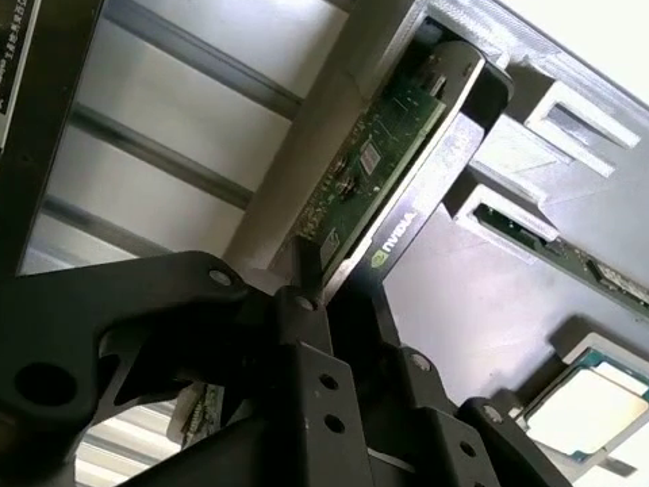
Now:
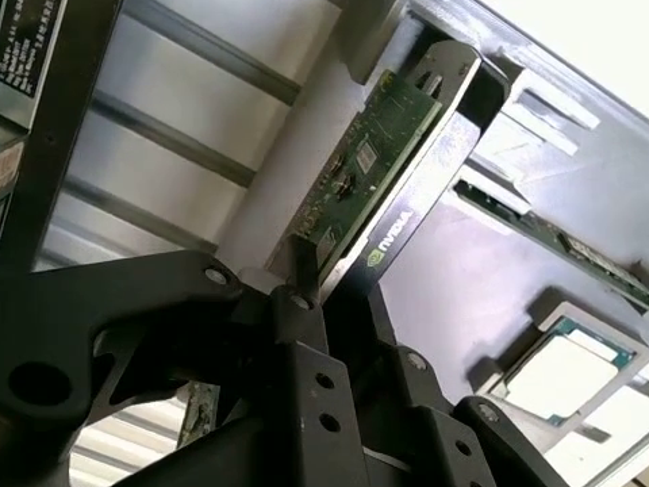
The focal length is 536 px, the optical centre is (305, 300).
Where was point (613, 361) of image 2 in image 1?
[643, 396]
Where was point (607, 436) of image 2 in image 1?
[633, 469]
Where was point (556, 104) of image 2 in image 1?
[589, 120]
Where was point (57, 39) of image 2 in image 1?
[30, 49]
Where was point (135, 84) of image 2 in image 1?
[121, 97]
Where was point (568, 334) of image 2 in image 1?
[595, 367]
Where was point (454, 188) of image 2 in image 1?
[474, 212]
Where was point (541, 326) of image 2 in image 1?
[566, 359]
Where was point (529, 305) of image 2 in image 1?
[551, 334]
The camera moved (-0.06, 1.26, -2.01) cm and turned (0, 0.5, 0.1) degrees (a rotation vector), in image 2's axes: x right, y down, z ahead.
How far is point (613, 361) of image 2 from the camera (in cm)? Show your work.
Same point in image 1: (643, 396)
Lens distortion: small
With the camera's turn undone = (643, 396) rotated by (0, -0.5, -0.1) degrees = (637, 395)
Shift in y = 395 − 361 = 34 px
Pixels from centre = 395 − 300 = 95 px
Depth = (focal length × move down − pixels from centre × move ahead) / shift = (536 × 1.26 − 95 × (-2.01)) / 34 = (675.36 − (-190.95)) / 34 = 866.31 / 34 = 25.5 cm
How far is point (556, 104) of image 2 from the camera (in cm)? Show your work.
Same point in image 1: (589, 120)
Lens distortion: small
With the camera's turn undone = (589, 120) rotated by (0, -0.5, -0.1) degrees = (583, 120)
Shift in x = 583 − 556 = 27 px
Pixels from centre = 583 − 305 = 278 px
Depth = (focal length × move right − pixels from centre × move ahead) / shift = (536 × (-0.06) − 278 × (-2.01)) / 27 = (-32.16 − (-558.78)) / 27 = 526.62 / 27 = 19.5 cm
